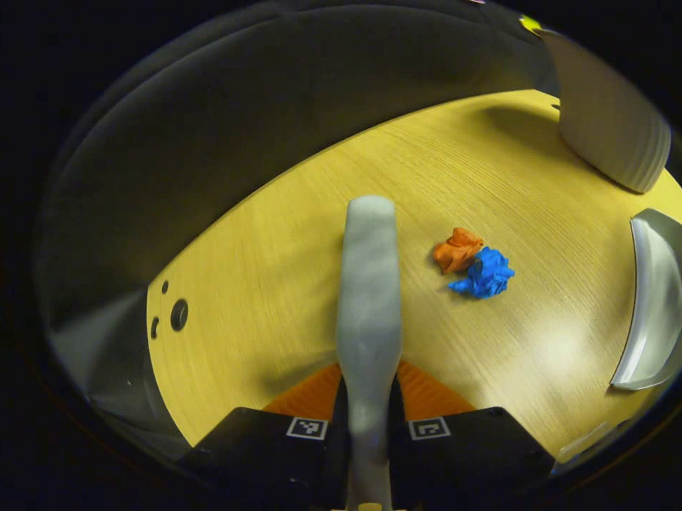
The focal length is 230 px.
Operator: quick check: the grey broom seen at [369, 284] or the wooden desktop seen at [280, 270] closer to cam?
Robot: grey broom
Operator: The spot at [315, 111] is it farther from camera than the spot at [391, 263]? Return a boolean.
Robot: true
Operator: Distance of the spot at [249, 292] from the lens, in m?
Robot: 0.225
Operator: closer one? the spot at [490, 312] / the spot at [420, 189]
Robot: spot at [490, 312]
